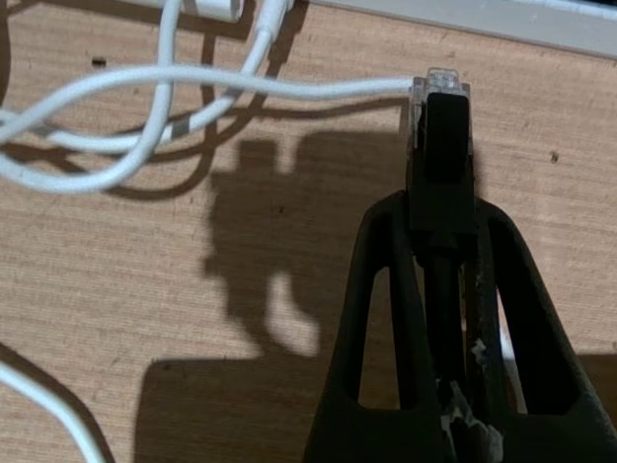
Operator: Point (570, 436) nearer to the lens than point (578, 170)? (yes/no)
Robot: yes
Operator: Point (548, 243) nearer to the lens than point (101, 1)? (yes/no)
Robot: yes
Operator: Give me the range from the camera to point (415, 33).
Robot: 168 millimeters
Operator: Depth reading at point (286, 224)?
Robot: 149 millimeters
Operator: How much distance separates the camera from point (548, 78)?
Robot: 163 millimeters
